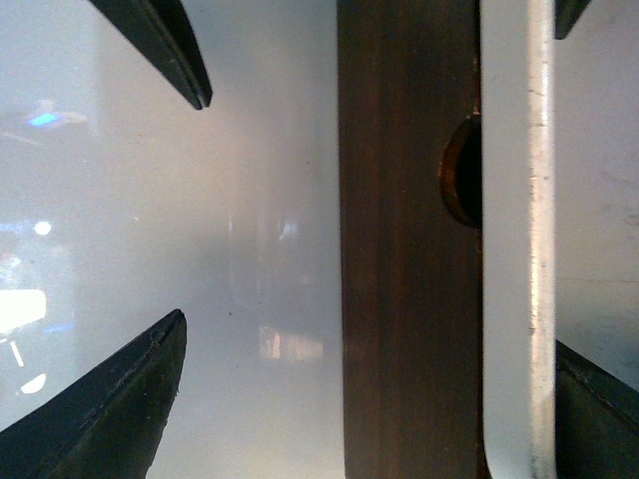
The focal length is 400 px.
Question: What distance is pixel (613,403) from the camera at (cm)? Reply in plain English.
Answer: The z-distance from the camera to pixel (613,403) is 7.2 centimeters.

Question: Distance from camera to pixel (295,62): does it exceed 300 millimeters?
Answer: No

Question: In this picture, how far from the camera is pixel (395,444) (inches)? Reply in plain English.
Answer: The estimated depth of pixel (395,444) from the camera is 7.3 inches.

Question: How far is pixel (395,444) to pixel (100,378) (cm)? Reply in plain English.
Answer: Pixel (395,444) and pixel (100,378) are 15.1 centimeters apart.

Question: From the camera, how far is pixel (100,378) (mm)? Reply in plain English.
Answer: From where the picture was taken, pixel (100,378) is about 75 millimeters away.

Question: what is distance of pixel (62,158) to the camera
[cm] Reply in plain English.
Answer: The range from the camera to pixel (62,158) is 19.3 centimeters.

